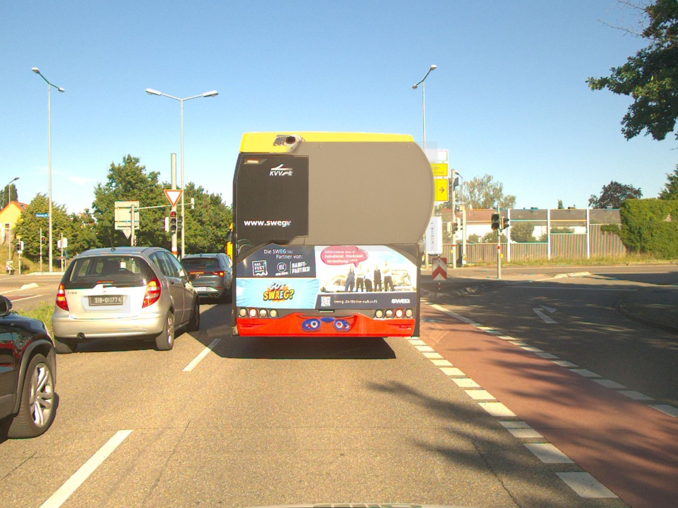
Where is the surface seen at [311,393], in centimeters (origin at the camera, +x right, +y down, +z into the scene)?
(-34, 160, 827)

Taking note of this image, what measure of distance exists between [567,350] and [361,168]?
14.9 feet

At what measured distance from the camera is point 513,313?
17150 mm

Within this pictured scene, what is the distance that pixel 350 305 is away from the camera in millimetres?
9024

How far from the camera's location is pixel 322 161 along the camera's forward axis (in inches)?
354

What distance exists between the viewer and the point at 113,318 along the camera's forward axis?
10191mm

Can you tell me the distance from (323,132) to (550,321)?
853cm

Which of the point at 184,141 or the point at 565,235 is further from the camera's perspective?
the point at 565,235

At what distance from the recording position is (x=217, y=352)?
1019 cm

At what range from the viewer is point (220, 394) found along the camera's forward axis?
7271mm

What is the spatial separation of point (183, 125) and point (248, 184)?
82.0 feet

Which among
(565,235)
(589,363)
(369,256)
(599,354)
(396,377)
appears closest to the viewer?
(396,377)

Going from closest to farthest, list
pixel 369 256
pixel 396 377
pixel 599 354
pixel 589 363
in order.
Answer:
pixel 396 377
pixel 369 256
pixel 589 363
pixel 599 354

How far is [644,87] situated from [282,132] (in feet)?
24.6

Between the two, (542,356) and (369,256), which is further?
(542,356)

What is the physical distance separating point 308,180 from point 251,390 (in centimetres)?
283

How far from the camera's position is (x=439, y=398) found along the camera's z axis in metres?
7.24

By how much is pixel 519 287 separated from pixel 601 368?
17.8 meters

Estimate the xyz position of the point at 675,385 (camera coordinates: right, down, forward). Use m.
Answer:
(3.99, 1.48, 8.18)

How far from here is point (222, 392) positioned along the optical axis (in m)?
7.41

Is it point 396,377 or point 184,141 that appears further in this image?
point 184,141

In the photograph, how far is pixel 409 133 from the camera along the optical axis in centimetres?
920

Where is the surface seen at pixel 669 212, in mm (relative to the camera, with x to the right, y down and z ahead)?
(32217, -3827, 66998)
